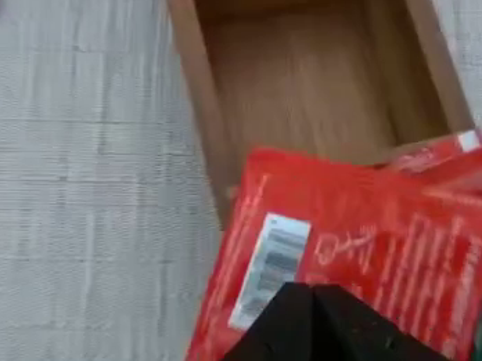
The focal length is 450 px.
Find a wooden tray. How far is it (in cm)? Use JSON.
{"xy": [320, 71], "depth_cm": 18.0}
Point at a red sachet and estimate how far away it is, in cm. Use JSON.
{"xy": [434, 253], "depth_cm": 9.6}
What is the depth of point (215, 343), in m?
0.099
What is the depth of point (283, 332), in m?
0.074
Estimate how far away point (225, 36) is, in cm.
18.1
